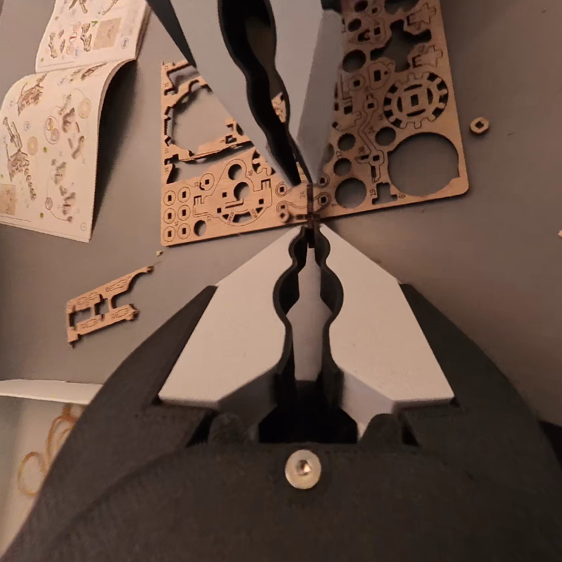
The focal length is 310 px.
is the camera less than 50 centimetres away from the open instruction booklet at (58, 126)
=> yes
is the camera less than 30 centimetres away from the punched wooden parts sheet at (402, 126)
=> yes
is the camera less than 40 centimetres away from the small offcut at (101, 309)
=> yes
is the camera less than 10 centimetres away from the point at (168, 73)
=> no
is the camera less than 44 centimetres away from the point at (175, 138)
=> yes
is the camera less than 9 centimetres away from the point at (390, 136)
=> no
